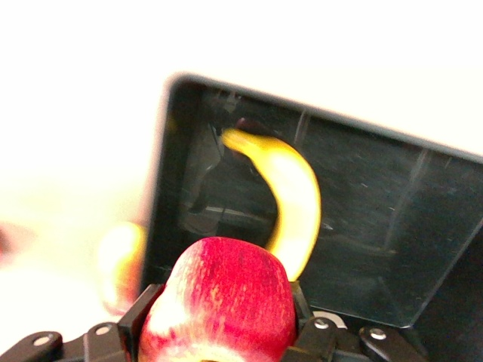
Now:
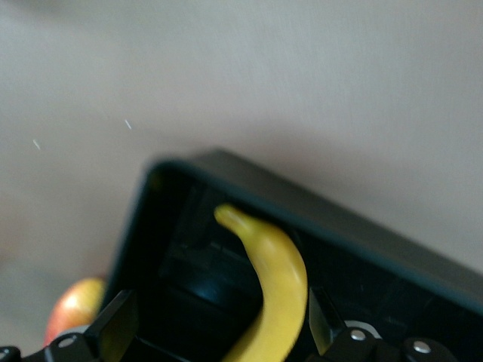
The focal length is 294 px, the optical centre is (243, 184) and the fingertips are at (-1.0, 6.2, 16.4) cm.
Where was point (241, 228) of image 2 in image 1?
[250, 147]
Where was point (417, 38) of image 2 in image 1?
out of view
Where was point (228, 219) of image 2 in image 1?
[237, 141]
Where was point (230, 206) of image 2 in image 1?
[234, 130]
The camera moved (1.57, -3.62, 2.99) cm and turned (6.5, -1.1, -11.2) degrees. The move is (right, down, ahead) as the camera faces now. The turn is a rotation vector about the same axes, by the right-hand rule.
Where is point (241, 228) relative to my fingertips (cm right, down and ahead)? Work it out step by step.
Match in image 1: (250, 147)
Lens distortion: small
With the camera's turn undone = (250, 147) rotated by (-6.5, 1.1, 11.2) degrees = (259, 183)
Disparity in y = 183 - 228 = -45 px
Pixels from centre = 183 - 184 = -1 px
Depth = (focal length · move down - pixels from centre · move ahead) / disparity = (294 · (-3.62) - (-1) · 2.99) / (-45) = (-1064.28 - (-2.99)) / (-45) = -1061.29 / (-45) = 23.6 cm
Right of the camera = (x - centre x) · depth / focal length = (241 - 243) · 23.6 / 294 = -0.2 cm
Down from the camera = (y - centre y) · depth / focal length = (228 - 184) · 23.6 / 294 = 3.5 cm
Offset = (right, down, depth) - fingertips = (-0.2, 3.5, 23.6) - (-1.0, 6.2, 16.4) = (0.8, -2.7, 7.2) cm
Between the fingers? no
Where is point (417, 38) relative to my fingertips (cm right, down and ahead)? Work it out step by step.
Match in image 1: out of view, so can't triangulate
Estimated depth ≈ 19.8 cm
Right of the camera ≈ 11.9 cm
Down from the camera ≈ -10.0 cm
Offset = (right, down, depth) - fingertips = (11.9, -10.0, 19.8) - (-1.0, 6.2, 16.4) = (12.9, -16.2, 3.4) cm
Between the fingers? no
